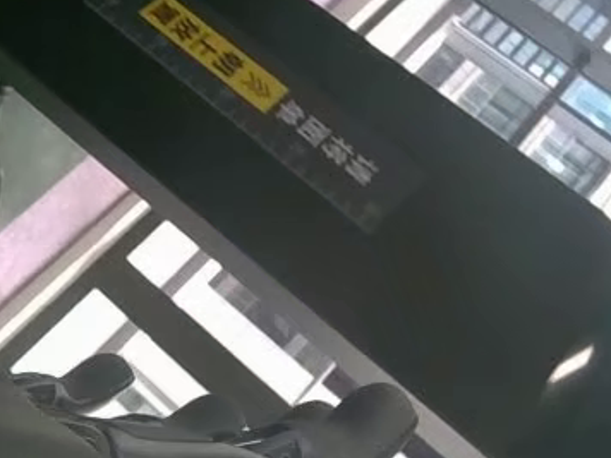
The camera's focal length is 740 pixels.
**Estimate the distance from the camera to the post @ column 453, row 237. Answer in cm. Tell me briefly.**
Close to 30.8 cm.

**Determine the distance from the point at column 514, row 222 to the post @ column 453, row 237. Answer in cm. Tell me briefly.**
Straight line: 2.7 cm.

**Give me the depth of the point at column 596, row 398. Answer in cm. Tell me briefly.**
That's 29.1 cm.

**what is distance between the point at column 596, row 398 and the point at column 515, row 174
Answer in cm. Tell me briefly.**
Best guess: 9.5 cm.

